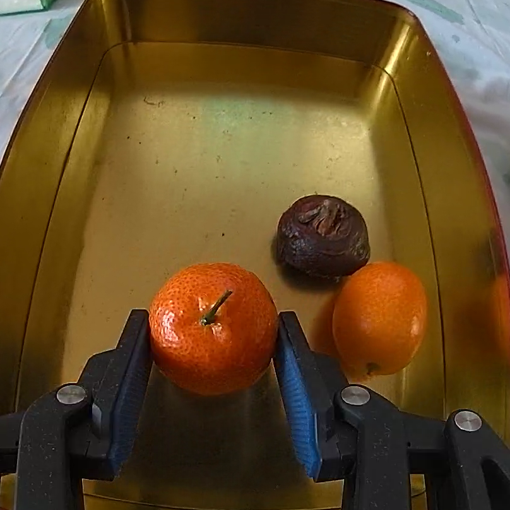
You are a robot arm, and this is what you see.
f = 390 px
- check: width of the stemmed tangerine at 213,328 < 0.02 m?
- no
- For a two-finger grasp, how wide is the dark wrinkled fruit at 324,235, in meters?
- 0.037 m
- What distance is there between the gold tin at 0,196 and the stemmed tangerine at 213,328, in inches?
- 3.2 in
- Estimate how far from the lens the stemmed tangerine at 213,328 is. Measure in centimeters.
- 10.2 cm
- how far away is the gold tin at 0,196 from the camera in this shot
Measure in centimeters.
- 11.7 cm
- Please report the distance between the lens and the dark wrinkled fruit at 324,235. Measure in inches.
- 5.5 in
